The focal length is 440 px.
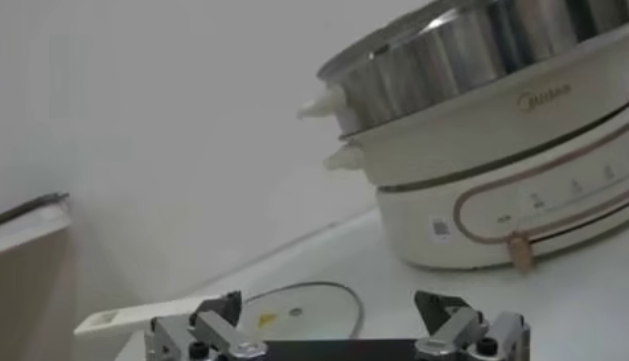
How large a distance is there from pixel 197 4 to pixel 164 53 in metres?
0.096

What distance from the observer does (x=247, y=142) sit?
0.747 m

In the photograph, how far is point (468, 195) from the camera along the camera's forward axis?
0.345 metres

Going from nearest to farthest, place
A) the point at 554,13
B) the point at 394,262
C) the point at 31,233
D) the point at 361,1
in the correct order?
1. the point at 554,13
2. the point at 394,262
3. the point at 31,233
4. the point at 361,1

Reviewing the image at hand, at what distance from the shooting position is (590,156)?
31.7 centimetres

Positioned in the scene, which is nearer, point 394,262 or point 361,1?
point 394,262

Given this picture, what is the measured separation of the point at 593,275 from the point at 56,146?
30.22 inches

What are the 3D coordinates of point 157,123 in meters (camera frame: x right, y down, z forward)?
(-0.265, -0.095, 0.730)

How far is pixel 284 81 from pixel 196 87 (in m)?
0.149

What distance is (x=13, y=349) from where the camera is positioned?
75.7 centimetres

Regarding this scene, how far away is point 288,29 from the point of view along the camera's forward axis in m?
0.730

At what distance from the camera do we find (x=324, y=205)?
0.774 metres

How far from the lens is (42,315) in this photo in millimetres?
755

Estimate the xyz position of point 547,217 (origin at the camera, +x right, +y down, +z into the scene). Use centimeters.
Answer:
(17.3, 2.8, 32.3)

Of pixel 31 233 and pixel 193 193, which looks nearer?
pixel 31 233

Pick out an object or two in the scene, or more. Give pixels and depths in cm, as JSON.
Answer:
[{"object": "steamer", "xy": [476, 41], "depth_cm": 31.8}]

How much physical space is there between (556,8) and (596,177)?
12.4 cm

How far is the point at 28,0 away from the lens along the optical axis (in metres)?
0.688
